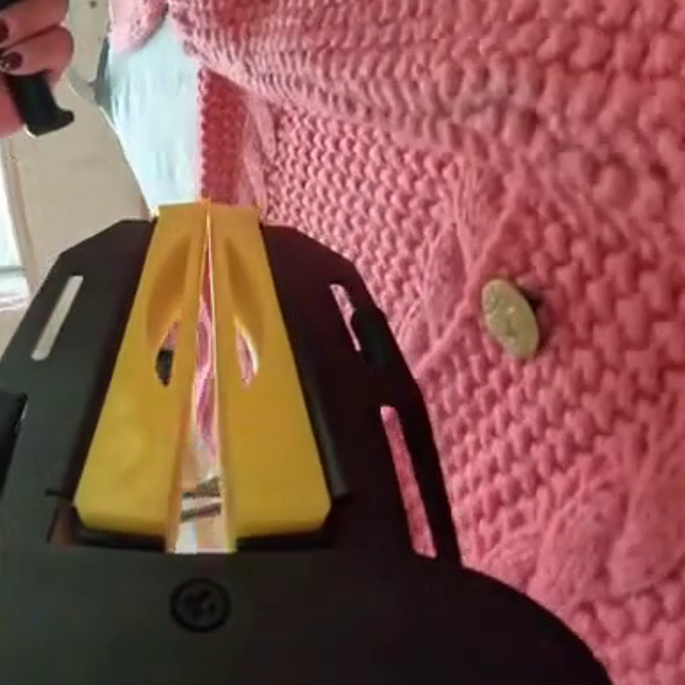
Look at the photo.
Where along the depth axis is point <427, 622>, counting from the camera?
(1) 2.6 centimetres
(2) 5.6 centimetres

2

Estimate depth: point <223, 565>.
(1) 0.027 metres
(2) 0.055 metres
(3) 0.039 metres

2

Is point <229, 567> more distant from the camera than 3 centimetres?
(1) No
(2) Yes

2

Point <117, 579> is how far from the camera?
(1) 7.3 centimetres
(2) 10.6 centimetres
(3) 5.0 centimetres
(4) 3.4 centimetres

3

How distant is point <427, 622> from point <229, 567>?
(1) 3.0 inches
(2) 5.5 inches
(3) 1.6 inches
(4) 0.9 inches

4

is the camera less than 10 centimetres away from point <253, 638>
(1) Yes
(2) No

1

